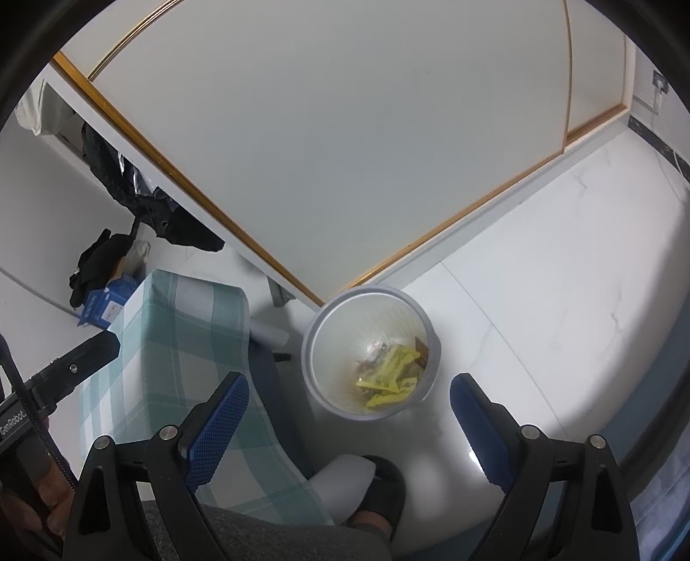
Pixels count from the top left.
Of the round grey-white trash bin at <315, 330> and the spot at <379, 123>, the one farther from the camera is the round grey-white trash bin at <315, 330>.
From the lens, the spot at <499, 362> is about 17.2 inches away.
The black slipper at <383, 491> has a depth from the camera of 14.4 inches.
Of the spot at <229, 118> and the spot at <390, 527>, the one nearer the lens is the spot at <229, 118>.
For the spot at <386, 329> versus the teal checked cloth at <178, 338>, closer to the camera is the teal checked cloth at <178, 338>.
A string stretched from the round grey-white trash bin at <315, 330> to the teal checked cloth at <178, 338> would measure 8.1 inches.
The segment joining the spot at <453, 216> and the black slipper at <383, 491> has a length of 21.2 inches.
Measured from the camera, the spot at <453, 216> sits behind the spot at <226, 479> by 10.6 inches.
